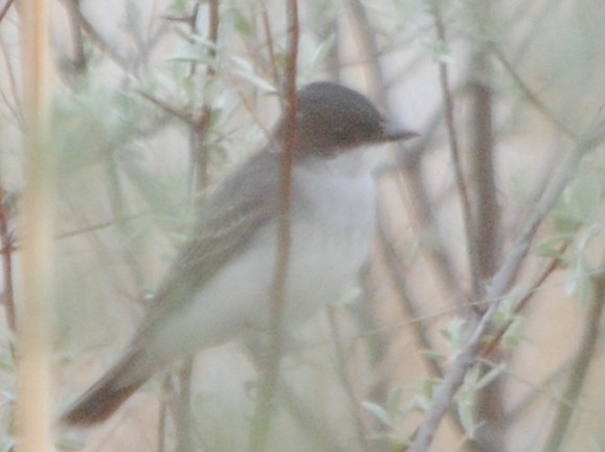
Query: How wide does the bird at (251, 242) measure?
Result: The true width of the bird at (251, 242) is 67 millimeters.
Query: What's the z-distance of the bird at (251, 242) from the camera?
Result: The range from the camera to the bird at (251, 242) is 878 millimeters.
